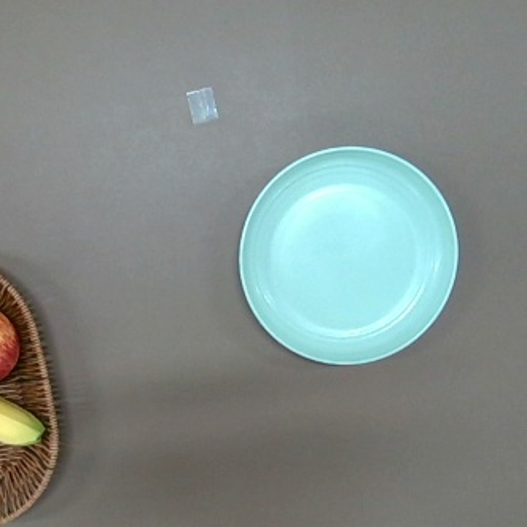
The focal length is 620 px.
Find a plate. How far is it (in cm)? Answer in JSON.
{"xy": [351, 239], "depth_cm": 57.3}
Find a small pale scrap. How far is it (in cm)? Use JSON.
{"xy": [201, 99], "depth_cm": 56.8}
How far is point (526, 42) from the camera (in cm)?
54.6
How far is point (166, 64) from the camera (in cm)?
56.6
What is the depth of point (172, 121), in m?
0.572
